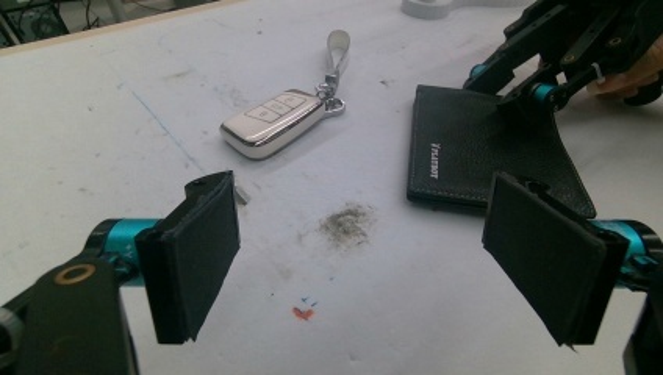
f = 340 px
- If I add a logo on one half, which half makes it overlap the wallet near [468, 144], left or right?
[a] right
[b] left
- a
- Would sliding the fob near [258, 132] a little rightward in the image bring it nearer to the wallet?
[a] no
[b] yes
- b
